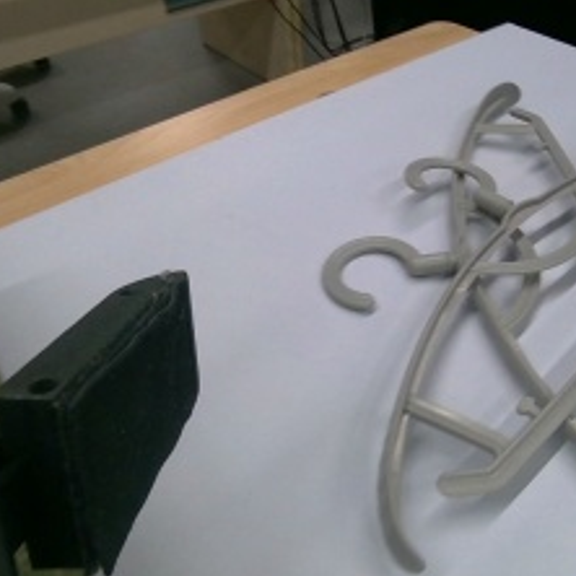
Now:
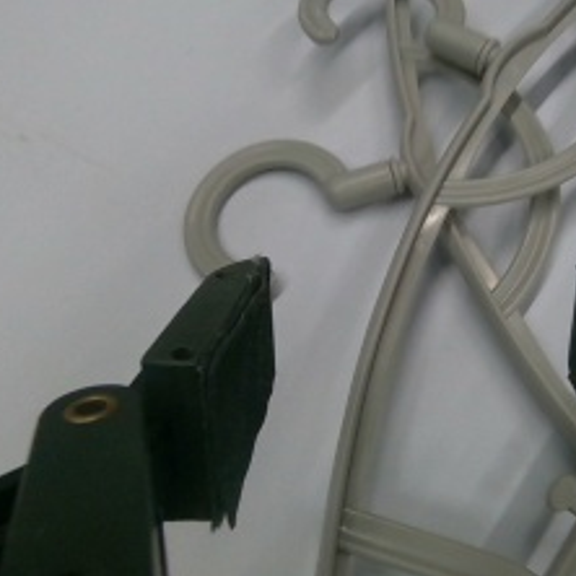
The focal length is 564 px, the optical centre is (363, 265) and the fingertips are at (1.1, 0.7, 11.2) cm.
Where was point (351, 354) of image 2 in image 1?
[410, 346]
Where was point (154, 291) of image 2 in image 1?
[301, 302]
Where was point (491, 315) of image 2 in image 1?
[496, 333]
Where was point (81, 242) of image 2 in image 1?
[260, 272]
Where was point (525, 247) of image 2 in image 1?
[518, 307]
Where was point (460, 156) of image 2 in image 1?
[485, 252]
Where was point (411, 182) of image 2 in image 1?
[457, 266]
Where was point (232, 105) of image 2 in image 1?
[355, 217]
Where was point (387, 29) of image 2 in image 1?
[451, 193]
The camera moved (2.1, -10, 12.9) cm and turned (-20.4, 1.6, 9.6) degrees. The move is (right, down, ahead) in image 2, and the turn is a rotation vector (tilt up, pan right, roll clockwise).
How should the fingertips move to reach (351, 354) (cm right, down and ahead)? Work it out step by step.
Match in image 1: (410, 346)
Lens distortion: small
Without the rotation = (410, 346) rotated by (20.4, -1.6, -9.6) degrees = (391, 136)
Shift in y = 136 - 354 = -218 px
Pixels from centre = 136 - 265 = -129 px
Depth = (focal length * move down - pixels from centre * move ahead) / shift = (564 * (-10) - (-129) * 12.9) / (-218) = (-5640 - (-1664.1)) / (-218) = -3975.9 / (-218) = 18.2 cm
Right of the camera = (x - centre x) * depth / focal length = (351 - 363) * 18.2 / 564 = -0.4 cm
Down from the camera = (y - centre y) * depth / focal length = (354 - 265) * 18.2 / 564 = 2.9 cm
Offset = (right, down, depth) - fingertips = (-0.4, 2.9, 18.2) - (1.1, 0.7, 11.2) = (-1.5, 2.2, 7.0) cm
If I closed now, would that point be between the fingertips? no
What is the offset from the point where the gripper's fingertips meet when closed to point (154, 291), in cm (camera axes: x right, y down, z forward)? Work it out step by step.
Match in image 1: (301, 302)
Lens distortion: small
Without the rotation = (301, 302) rotated by (20.4, -1.6, -9.6) degrees = (272, 109)
Shift in y = 109 - 291 = -182 px
Pixels from centre = 109 - 265 = -156 px
Depth = (focal length * move down - pixels from centre * move ahead) / shift = (564 * (-10) - (-156) * 12.9) / (-182) = (-5640 - (-2012.4)) / (-182) = -3627.6 / (-182) = 19.9 cm
Right of the camera = (x - centre x) * depth / focal length = (154 - 363) * 19.9 / 564 = -7.4 cm
Down from the camera = (y - centre y) * depth / focal length = (291 - 265) * 19.9 / 564 = 0.9 cm
Offset = (right, down, depth) - fingertips = (-7.4, 0.9, 19.9) - (1.1, 0.7, 11.2) = (-8.5, 0.2, 8.7) cm
If I closed now, would that point be between the fingertips? no
